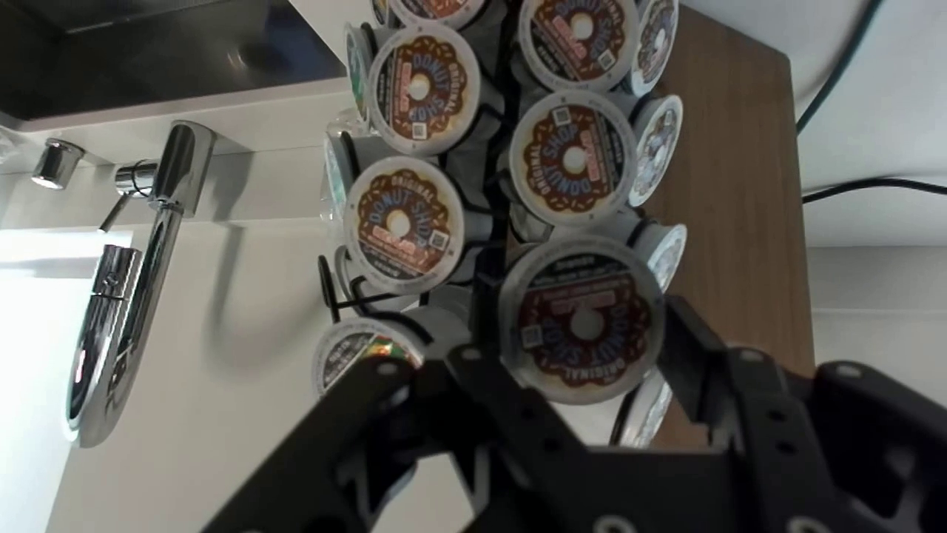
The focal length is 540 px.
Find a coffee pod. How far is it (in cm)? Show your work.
Pixel: (582, 295)
Edge pixels: (580, 234), (580, 404)
Size in pixels = 404 - 234 = 170 px
True size: about 5.0 cm
Depth = focal length * true size / size in pixels = 540 * 5.0 / 170 = 15.9 cm
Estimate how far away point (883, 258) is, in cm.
89.2
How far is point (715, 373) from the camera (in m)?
0.127
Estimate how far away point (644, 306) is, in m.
0.158
